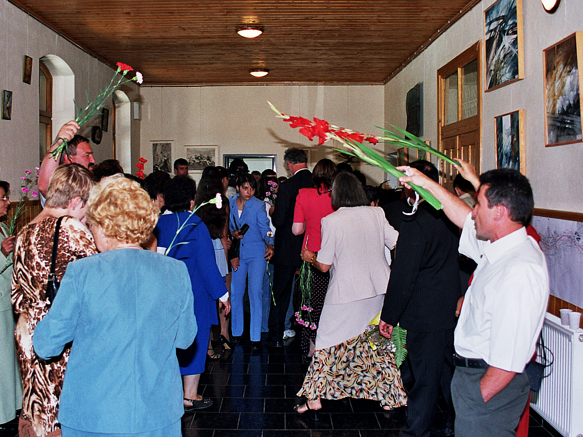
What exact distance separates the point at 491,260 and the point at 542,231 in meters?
2.23

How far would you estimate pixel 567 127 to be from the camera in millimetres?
3815

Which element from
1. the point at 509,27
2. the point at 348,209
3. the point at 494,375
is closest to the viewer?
the point at 494,375

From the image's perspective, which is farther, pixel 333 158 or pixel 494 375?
pixel 333 158

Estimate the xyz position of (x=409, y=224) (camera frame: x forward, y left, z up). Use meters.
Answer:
(3.38, -0.70, -0.04)

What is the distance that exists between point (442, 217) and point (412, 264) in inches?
13.4

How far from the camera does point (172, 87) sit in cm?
1114

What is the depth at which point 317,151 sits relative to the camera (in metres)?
11.2

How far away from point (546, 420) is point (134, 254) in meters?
3.31

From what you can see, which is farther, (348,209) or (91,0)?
(91,0)

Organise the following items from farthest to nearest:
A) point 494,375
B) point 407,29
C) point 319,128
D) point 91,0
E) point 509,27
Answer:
point 407,29, point 91,0, point 509,27, point 319,128, point 494,375

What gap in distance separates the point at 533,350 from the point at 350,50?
6716mm

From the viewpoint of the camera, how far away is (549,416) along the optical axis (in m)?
3.78

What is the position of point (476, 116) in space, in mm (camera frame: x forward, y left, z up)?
(5806, -1894, 1048)

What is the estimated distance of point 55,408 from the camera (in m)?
2.54

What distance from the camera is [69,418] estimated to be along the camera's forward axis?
6.38ft

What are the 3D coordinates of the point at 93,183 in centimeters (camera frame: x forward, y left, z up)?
(266, 94, 17)

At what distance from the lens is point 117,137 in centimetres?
1040

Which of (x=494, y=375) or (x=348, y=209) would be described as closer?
(x=494, y=375)

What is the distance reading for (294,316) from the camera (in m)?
6.38

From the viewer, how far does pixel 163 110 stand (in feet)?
36.7

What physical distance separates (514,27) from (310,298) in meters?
2.86

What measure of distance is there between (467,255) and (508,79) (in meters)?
2.78
